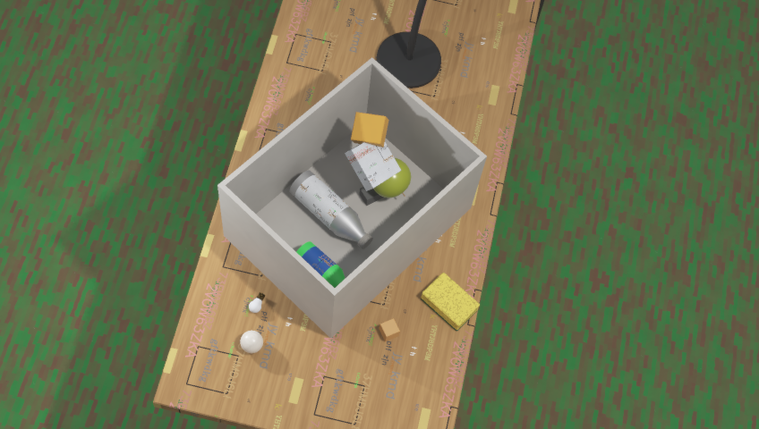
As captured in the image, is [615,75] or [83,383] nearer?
[83,383]

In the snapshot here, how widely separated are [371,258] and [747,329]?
130.8 centimetres

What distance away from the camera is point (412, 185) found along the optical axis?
240.4cm

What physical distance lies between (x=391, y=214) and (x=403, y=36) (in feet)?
1.38

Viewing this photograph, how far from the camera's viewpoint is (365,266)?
2082 millimetres

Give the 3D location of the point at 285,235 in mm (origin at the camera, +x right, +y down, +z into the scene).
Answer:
(-187, 42, 2336)

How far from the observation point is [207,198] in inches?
119.32

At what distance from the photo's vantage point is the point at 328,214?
2304mm

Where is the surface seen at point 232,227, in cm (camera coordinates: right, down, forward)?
(-28.0, 2.5, 224.5)

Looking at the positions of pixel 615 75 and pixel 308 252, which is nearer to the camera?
pixel 308 252

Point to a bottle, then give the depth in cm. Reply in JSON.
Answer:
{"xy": [329, 208], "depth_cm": 230.4}

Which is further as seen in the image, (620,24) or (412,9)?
(620,24)

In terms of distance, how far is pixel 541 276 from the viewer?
299.8 centimetres

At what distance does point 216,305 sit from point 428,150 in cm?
51.4

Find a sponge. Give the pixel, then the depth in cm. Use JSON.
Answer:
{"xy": [449, 301], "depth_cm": 226.5}

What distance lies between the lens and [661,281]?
301.4 centimetres

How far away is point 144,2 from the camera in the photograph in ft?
10.77

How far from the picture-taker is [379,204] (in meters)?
2.38

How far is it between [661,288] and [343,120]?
1089 millimetres
